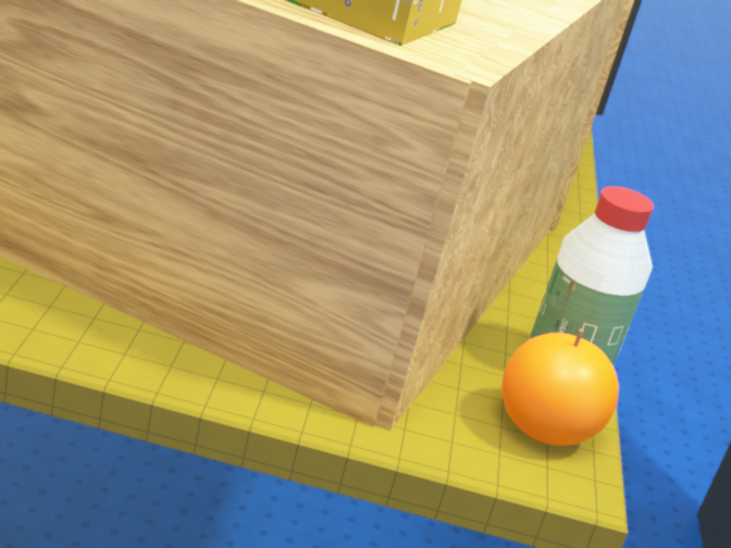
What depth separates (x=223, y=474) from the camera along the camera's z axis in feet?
4.991

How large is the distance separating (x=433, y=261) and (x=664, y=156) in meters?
2.386

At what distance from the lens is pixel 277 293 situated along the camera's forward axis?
637mm

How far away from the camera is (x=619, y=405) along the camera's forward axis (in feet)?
6.147

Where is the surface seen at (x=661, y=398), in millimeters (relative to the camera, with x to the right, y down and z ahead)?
(469, 197, 1918)

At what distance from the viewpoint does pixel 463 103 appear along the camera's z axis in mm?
555

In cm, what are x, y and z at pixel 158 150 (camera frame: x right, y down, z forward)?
(-11.0, -6.6, 63.4)

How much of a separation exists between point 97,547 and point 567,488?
33.80 inches

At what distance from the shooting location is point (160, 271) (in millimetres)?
664

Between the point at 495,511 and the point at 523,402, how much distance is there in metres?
0.060

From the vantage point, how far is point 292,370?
2.141 feet

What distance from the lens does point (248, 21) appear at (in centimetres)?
58.3

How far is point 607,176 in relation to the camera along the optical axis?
2678 mm

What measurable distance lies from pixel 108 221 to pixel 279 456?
0.538 ft

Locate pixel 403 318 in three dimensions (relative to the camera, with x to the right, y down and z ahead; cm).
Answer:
(1.9, 2.2, 61.1)

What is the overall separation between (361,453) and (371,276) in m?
0.093

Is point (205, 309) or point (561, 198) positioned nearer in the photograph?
point (205, 309)

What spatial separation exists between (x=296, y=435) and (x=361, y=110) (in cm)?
17.3

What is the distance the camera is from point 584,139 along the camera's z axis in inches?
34.36
